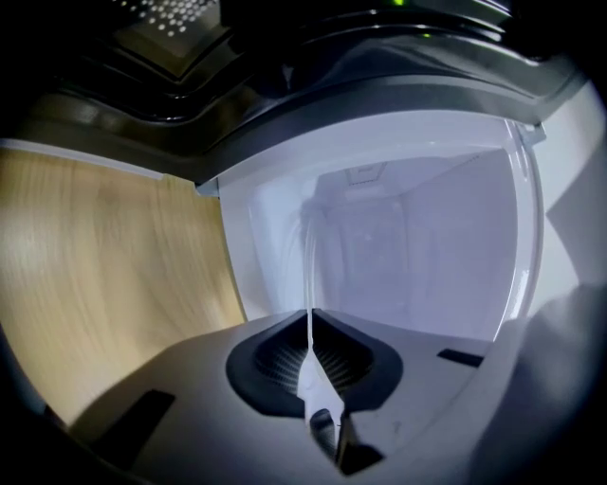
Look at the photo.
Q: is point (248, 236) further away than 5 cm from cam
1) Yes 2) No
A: 1)
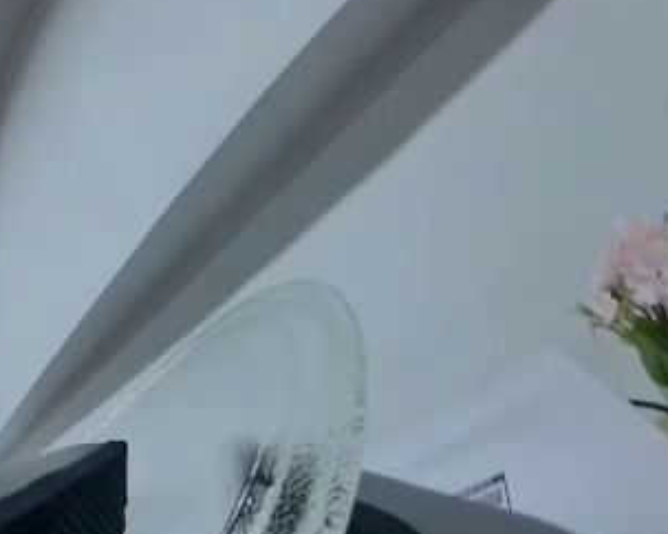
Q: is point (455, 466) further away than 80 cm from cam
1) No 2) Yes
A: 1)
